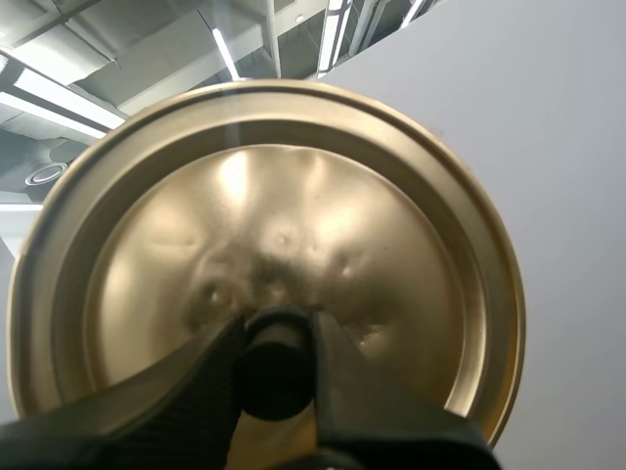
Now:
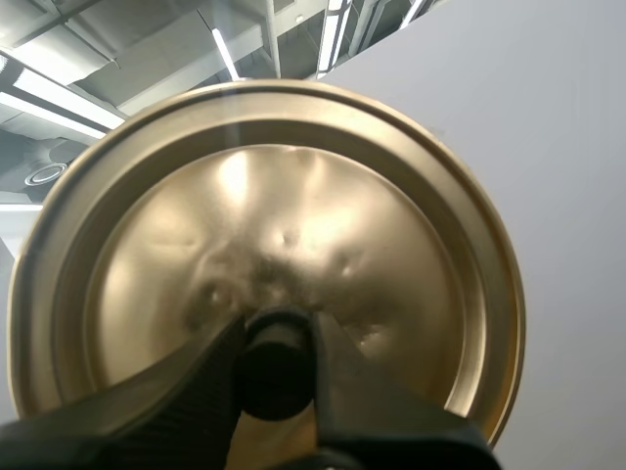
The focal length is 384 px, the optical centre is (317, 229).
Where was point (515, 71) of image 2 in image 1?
[516, 71]
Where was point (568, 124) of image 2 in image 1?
[569, 124]
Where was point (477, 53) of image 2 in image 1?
[478, 52]
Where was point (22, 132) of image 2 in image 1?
[23, 132]
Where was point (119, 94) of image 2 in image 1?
[120, 94]
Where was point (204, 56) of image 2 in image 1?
[205, 56]
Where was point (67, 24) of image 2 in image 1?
[67, 24]
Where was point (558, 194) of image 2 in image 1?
[559, 193]
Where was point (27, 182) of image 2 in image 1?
[28, 182]
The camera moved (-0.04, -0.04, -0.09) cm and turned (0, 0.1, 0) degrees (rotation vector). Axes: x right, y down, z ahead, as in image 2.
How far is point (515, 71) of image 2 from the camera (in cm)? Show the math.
Same point in image 1: (516, 71)
Lens distortion: small
With the camera's turn undone = (516, 71) rotated by (0, -0.1, 0) degrees = (515, 71)
Disparity in x = 515 - 515 = 0 px, too small to triangulate
Estimated depth ~ 40.5 cm
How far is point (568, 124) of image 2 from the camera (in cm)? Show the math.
Same point in image 1: (569, 124)
Lens distortion: small
With the camera's turn undone = (569, 124) rotated by (0, -0.1, 0) degrees = (568, 124)
Disparity in x = 568 - 568 = 0 px, too small to triangulate
Estimated depth ~ 38.4 cm
